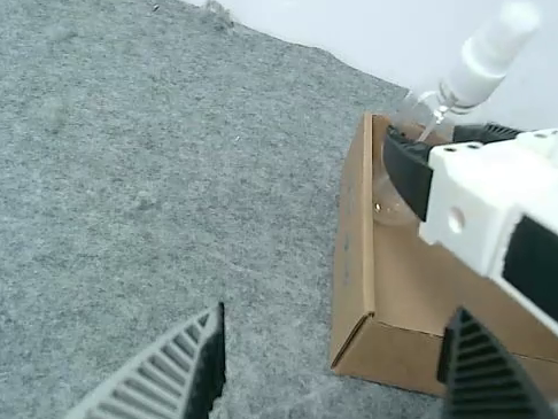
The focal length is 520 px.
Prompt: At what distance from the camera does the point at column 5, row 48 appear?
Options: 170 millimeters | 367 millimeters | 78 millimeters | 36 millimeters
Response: 367 millimeters

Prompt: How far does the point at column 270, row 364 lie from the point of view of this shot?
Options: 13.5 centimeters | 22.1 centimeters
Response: 22.1 centimeters

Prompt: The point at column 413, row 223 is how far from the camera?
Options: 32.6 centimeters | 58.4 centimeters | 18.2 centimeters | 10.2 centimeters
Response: 32.6 centimeters

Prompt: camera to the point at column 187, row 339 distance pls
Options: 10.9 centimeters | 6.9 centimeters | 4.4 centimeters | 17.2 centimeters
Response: 10.9 centimeters

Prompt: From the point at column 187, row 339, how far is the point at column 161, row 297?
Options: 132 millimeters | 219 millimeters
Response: 132 millimeters

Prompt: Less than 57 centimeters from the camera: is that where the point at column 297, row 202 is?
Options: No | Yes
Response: Yes

